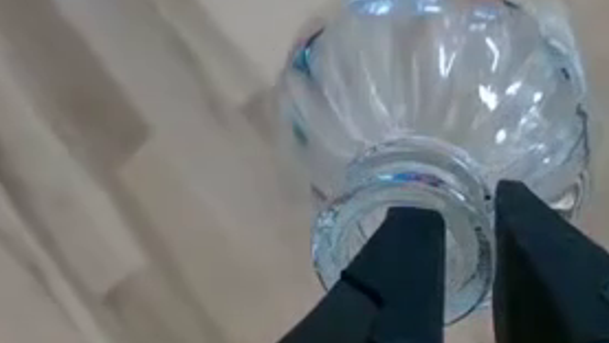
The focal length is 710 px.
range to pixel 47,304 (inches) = 16
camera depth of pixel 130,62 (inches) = 16
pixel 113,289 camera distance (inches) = 16
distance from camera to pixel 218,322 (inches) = 15
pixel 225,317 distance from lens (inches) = 15
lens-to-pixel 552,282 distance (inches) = 3
